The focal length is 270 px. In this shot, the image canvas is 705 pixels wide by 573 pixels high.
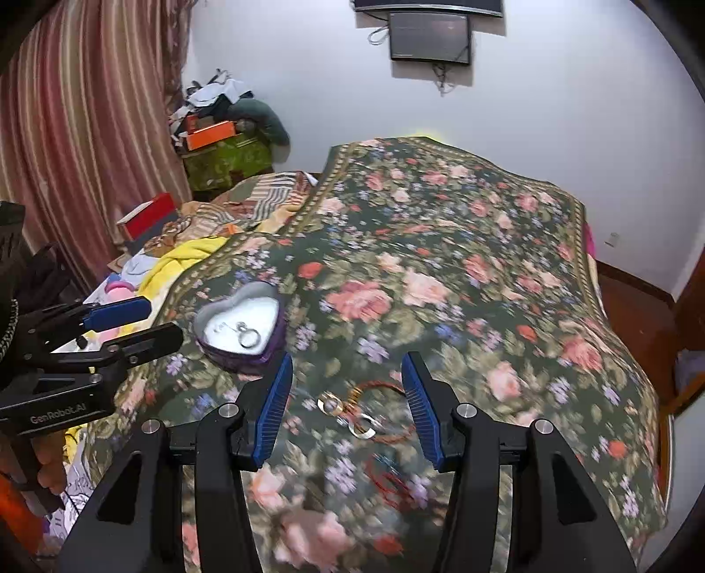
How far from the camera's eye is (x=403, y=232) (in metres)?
0.477

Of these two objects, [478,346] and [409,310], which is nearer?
[478,346]

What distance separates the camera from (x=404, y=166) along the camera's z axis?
632mm

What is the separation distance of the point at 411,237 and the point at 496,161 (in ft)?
3.772

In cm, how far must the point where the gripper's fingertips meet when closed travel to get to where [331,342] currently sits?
12.4

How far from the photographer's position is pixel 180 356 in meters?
0.252

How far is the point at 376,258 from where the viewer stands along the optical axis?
0.320 meters

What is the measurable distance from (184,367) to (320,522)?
198 mm

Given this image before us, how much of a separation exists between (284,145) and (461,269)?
5.293 ft

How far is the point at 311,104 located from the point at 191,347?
5.099 feet

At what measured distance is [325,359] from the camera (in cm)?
24.6

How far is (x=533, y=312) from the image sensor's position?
12.04 inches

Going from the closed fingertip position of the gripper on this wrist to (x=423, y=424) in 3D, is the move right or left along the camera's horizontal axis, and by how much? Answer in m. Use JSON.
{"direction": "right", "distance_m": 0.025}

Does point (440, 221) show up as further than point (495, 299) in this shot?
Yes

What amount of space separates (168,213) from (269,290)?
105.5cm

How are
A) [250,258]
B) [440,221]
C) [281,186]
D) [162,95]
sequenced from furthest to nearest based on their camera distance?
1. [162,95]
2. [281,186]
3. [440,221]
4. [250,258]

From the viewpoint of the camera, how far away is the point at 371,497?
161 mm

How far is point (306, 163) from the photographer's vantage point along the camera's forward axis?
5.270 ft

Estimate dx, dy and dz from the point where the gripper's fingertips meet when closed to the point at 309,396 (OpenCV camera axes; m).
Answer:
(-0.032, 0.056, 0.099)

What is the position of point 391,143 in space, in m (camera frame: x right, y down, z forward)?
(0.131, -0.402, 0.658)

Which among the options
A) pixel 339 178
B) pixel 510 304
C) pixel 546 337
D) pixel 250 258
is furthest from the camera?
pixel 339 178

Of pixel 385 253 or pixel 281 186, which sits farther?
pixel 281 186

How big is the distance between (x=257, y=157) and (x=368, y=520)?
5.816 feet

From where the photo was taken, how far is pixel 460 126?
1.091m

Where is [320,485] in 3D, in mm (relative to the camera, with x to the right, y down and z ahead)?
(-18, 147, 168)

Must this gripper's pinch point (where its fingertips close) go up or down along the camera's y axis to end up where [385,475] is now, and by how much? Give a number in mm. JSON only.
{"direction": "down", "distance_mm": 105}

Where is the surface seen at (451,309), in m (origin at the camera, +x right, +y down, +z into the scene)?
(0.112, 0.019, 0.267)
